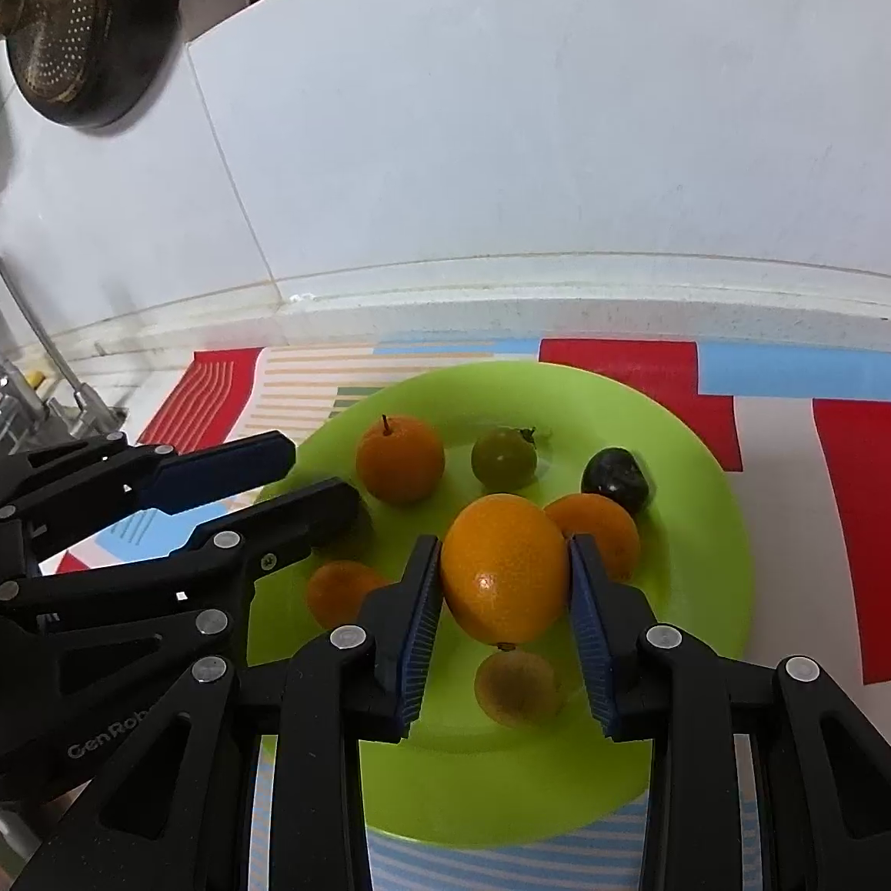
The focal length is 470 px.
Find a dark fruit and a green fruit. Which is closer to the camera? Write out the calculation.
Dark fruit: pixel (617, 480), depth ~ 17.3 cm
Green fruit: pixel (503, 458), depth ~ 19.5 cm
Comparison: 17.3 < 19.5
Answer: dark fruit
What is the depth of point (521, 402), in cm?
23.0
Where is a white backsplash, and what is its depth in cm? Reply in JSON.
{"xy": [575, 161], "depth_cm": 20.2}
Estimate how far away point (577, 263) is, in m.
0.242
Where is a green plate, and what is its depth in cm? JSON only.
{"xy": [698, 476], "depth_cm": 17.9}
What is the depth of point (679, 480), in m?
0.181
